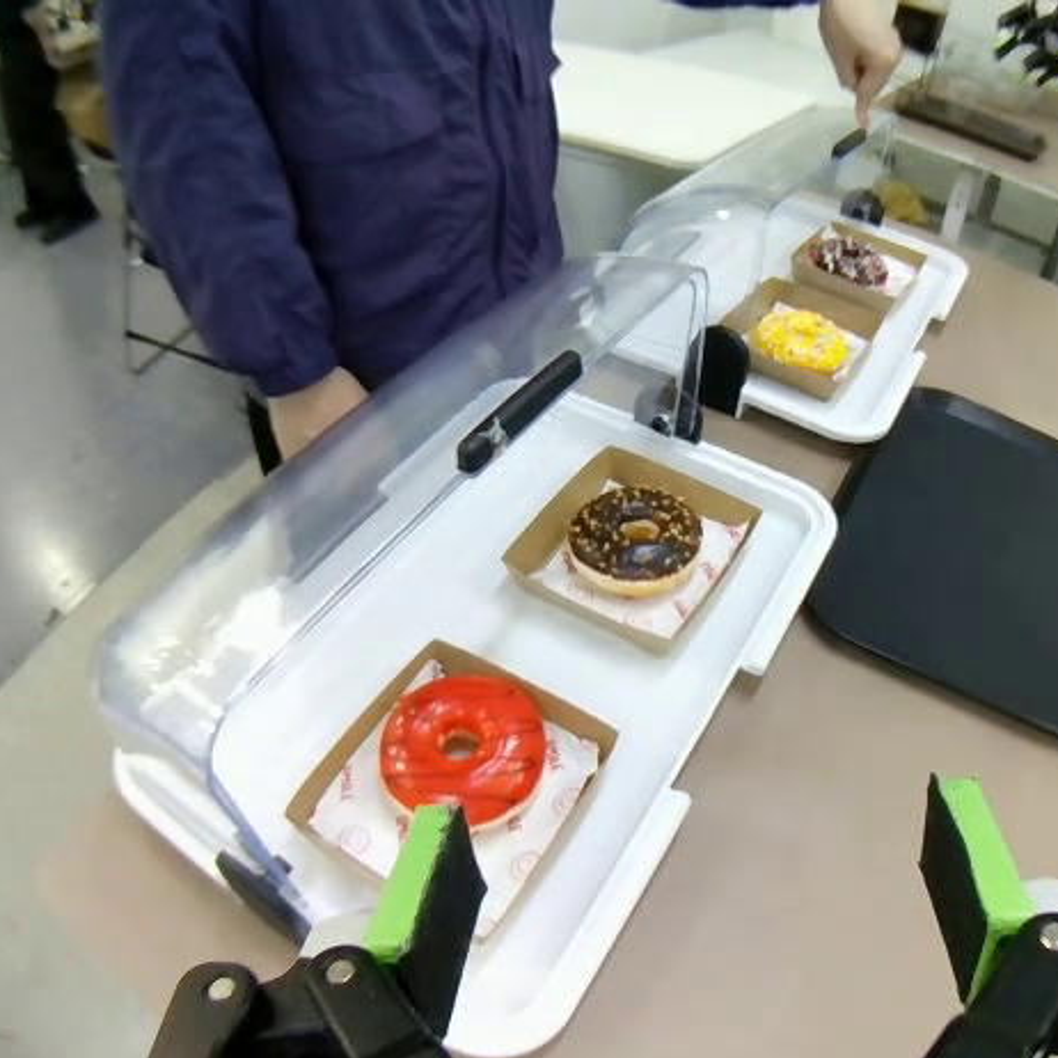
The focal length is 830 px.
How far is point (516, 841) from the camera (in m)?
0.429
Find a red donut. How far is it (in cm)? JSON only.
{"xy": [466, 733], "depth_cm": 45.1}
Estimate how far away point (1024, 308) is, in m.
0.942
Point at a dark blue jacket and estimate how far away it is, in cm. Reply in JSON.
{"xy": [340, 166], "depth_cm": 56.0}
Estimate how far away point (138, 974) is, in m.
0.356
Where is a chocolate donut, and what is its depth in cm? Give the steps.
Location: (635, 539)
Edges: (569, 542), (699, 542)
Size in the image = 699 − 569 = 130 px
Actual size ≈ 8.9 cm
Depth = focal length × actual size / size in the image = 830 × 8.9 / 130 = 56.8 cm
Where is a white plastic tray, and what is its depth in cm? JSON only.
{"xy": [431, 589], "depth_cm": 54.6}
